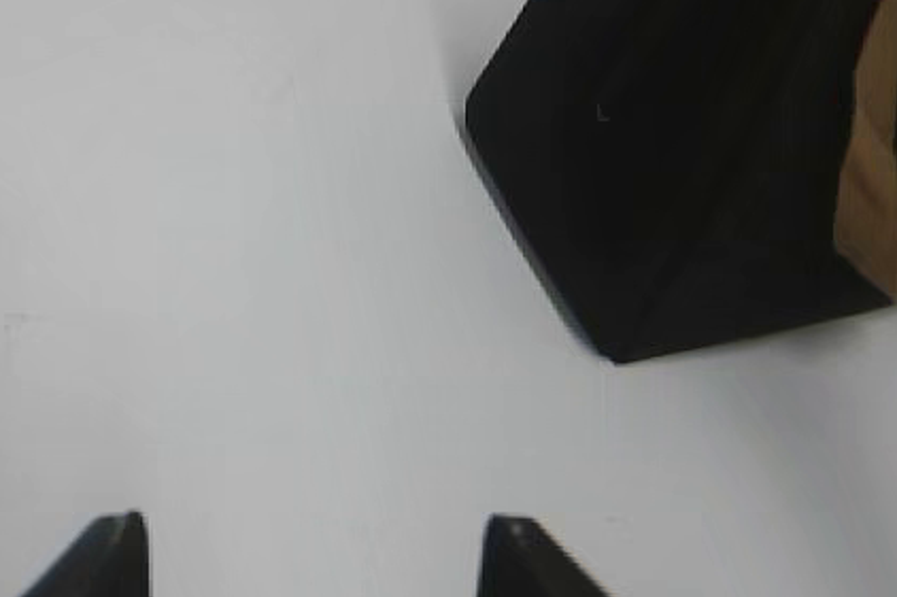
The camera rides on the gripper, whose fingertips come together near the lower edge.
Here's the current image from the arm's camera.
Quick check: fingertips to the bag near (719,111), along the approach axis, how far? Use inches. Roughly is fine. 9in
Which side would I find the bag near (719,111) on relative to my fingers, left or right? right
